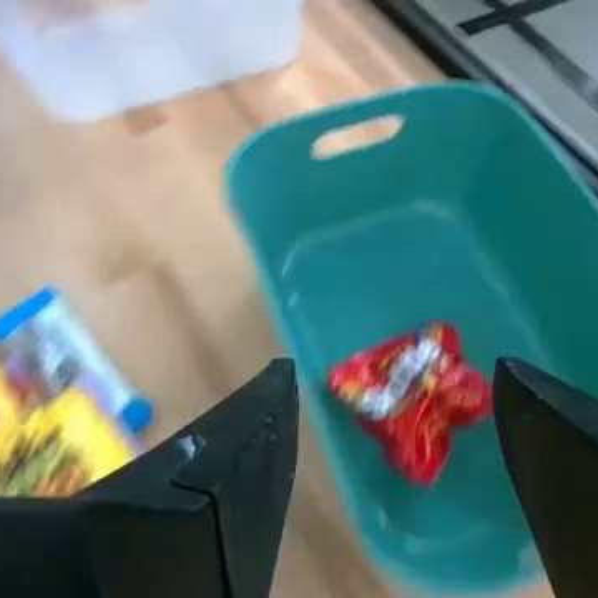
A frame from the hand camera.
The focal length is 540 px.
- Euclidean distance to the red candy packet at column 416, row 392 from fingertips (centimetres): 14
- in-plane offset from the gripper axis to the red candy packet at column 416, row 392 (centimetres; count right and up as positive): (2, -7)
